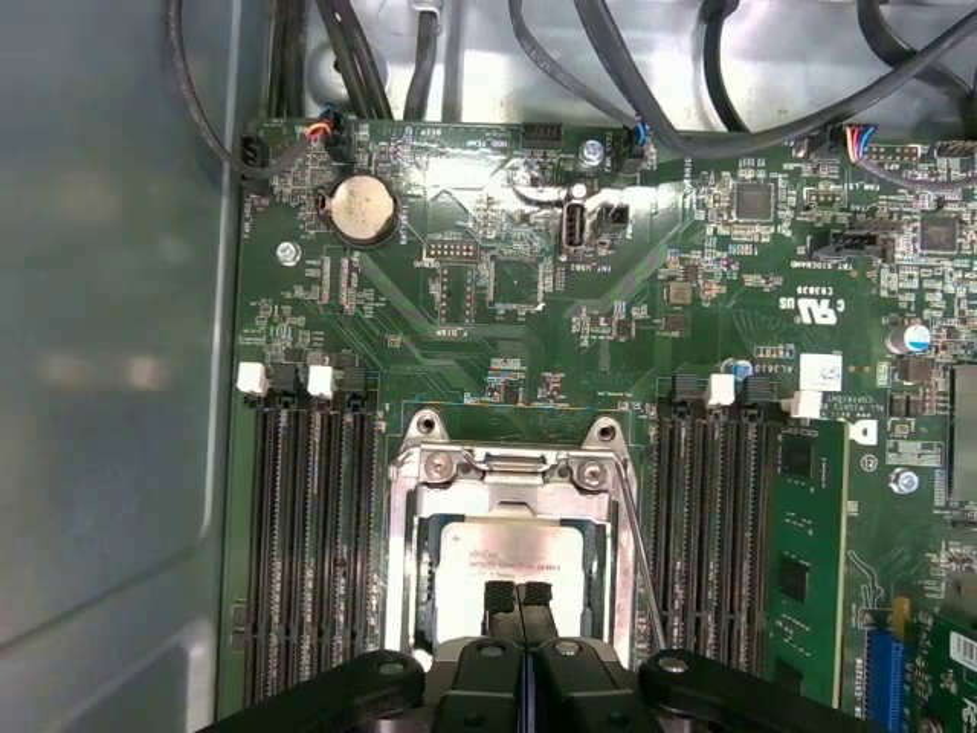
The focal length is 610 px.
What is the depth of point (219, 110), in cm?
18.1
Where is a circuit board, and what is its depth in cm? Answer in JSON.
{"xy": [760, 312], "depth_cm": 18.8}
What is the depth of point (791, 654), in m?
0.168
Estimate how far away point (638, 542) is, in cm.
18.5
